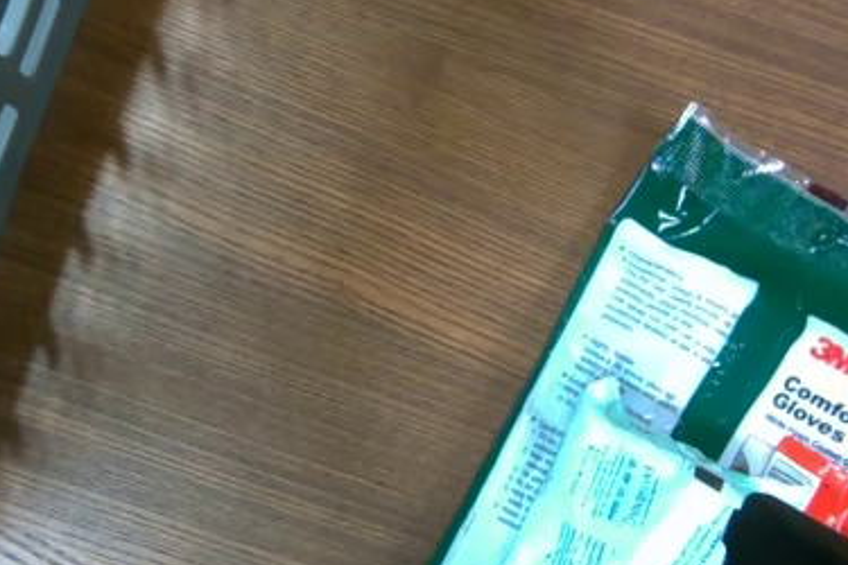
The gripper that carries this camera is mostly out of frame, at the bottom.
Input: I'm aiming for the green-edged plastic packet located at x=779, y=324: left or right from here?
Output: right
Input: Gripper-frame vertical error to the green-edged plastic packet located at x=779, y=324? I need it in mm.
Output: 53 down
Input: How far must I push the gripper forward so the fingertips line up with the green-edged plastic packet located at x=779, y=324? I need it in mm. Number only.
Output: 151
